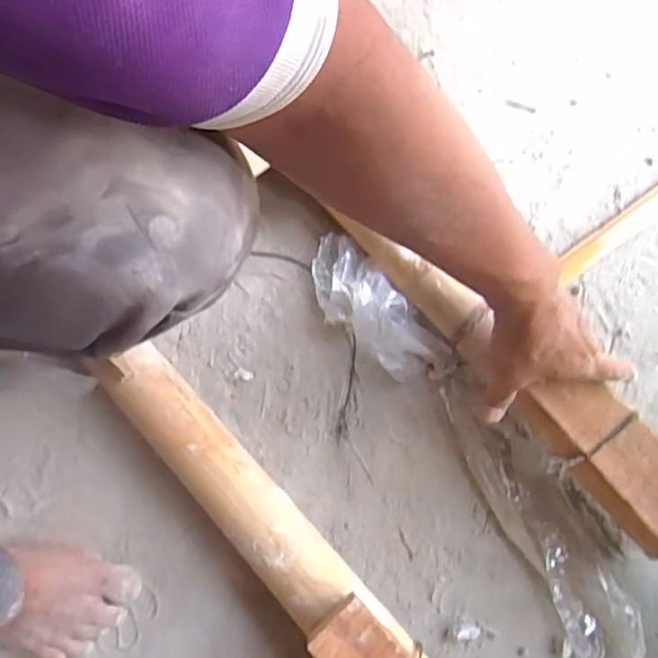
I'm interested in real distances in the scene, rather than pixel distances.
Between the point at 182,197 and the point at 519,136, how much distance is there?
493mm

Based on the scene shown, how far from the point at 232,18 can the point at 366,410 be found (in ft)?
1.503

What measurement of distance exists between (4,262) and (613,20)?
680mm

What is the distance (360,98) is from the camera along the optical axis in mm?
237

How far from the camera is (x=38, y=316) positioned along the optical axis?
0.284m

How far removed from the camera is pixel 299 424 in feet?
1.936

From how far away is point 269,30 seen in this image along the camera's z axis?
0.189 m

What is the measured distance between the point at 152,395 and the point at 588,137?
1.742 ft

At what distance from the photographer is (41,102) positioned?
25.8 cm

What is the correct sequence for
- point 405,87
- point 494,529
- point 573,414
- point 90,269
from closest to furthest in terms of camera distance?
point 405,87
point 90,269
point 573,414
point 494,529

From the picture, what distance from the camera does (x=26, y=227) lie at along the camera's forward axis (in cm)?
25.7

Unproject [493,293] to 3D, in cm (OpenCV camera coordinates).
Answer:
(10.7, -2.3, 38.0)

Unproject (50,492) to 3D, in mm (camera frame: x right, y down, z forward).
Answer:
(-281, 165, 589)

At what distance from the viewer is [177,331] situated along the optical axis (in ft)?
1.994

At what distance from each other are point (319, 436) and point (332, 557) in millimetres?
118

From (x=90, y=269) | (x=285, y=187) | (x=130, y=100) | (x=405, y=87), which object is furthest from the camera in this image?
(x=285, y=187)

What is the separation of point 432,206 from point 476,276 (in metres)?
0.083

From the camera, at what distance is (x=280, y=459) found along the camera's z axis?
57.5 cm

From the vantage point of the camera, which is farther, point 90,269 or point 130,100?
point 90,269

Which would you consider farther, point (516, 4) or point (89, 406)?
point (516, 4)

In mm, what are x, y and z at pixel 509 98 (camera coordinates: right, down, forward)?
(200, -256, 649)

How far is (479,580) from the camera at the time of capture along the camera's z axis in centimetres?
55.2

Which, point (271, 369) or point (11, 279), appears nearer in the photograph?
point (11, 279)
